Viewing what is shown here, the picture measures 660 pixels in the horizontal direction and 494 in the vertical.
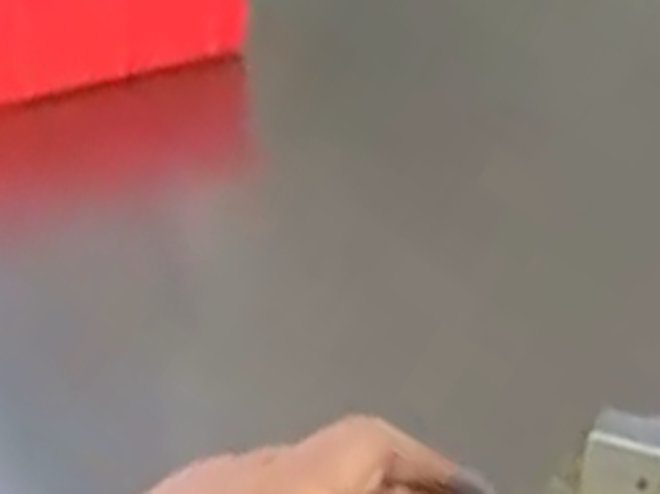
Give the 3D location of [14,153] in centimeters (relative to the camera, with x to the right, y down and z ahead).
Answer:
(-15.0, -4.5, 78.6)

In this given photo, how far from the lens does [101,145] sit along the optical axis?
31.49 inches

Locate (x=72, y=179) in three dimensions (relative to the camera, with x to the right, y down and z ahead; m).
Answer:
(-0.124, -0.033, 0.794)

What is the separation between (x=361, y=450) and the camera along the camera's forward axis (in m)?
0.479

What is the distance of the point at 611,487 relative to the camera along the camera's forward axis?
550 millimetres

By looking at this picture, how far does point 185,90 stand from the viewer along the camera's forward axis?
0.819m

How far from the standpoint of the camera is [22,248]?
2.576 feet

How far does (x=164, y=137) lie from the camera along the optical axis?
2.661ft

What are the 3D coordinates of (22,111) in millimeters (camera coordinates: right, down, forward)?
(-147, -65, 787)

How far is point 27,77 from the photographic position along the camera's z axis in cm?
78.0

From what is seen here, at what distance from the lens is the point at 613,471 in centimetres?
55.0

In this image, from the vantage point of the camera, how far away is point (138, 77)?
2.650ft
